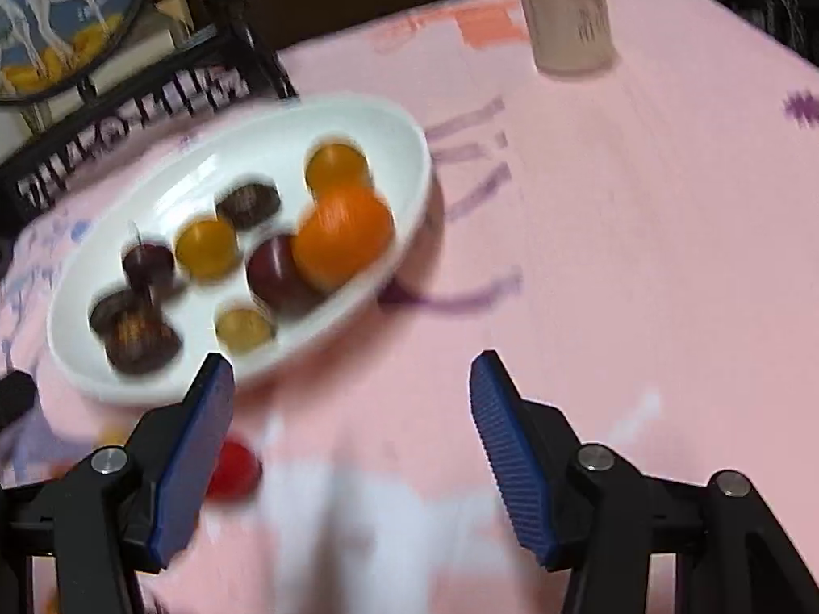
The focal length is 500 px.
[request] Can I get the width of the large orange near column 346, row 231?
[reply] Width-wise, the large orange near column 346, row 231 comes in at 4.5 centimetres.
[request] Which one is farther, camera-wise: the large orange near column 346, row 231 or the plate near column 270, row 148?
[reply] Seen from the camera, of the large orange near column 346, row 231 and the plate near column 270, row 148 the further one is the plate.
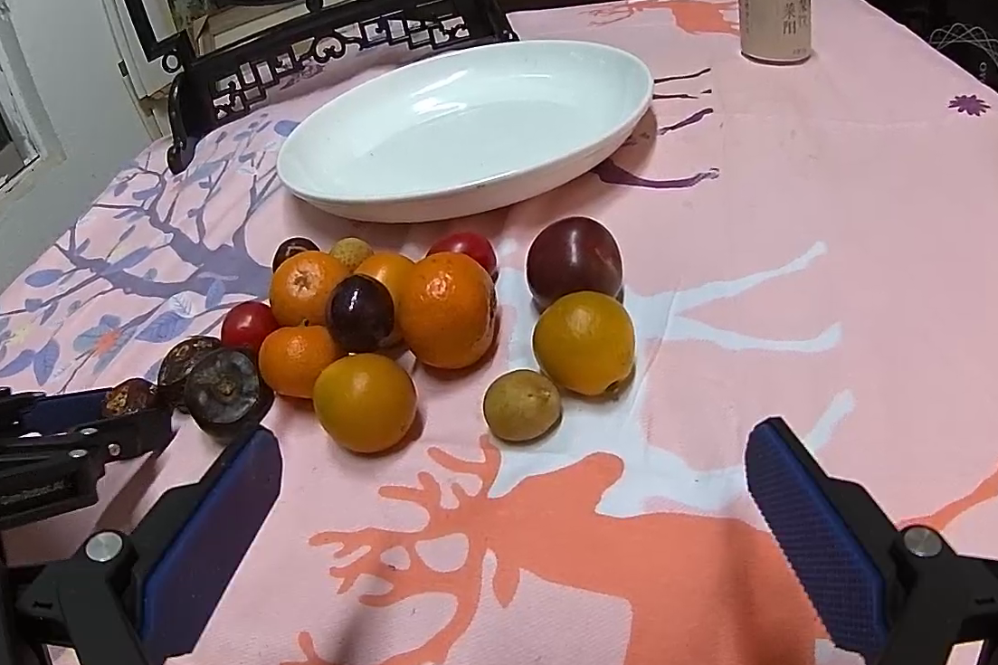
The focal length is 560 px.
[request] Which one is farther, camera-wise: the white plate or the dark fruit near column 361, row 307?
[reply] Seen from the camera, of the white plate and the dark fruit near column 361, row 307 the further one is the white plate.
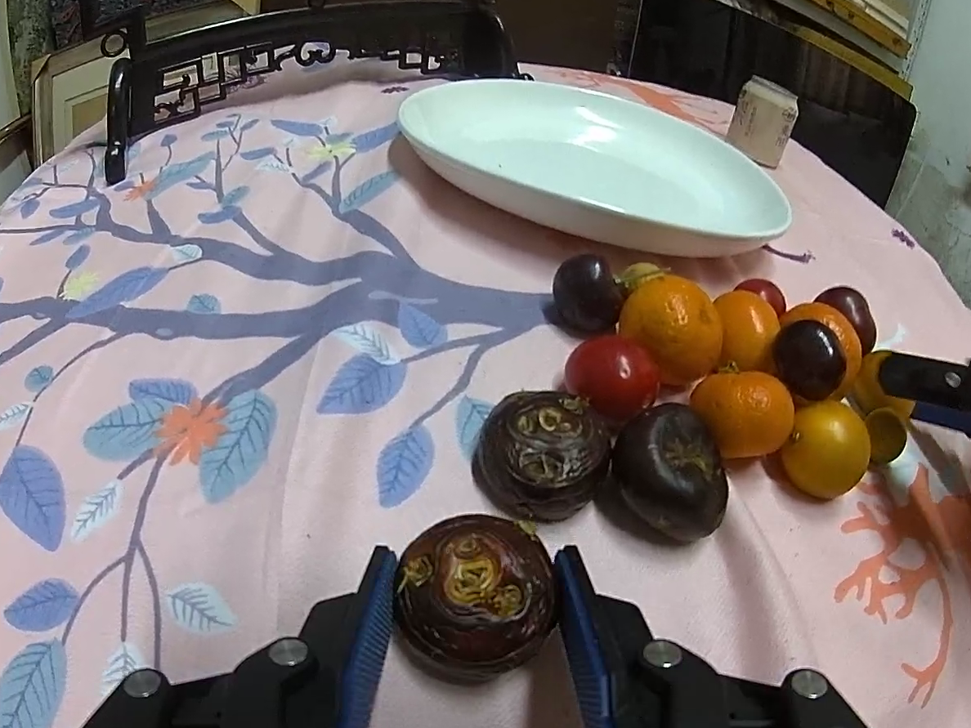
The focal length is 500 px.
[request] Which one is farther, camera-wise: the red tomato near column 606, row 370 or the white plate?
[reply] Seen from the camera, of the red tomato near column 606, row 370 and the white plate the further one is the white plate.
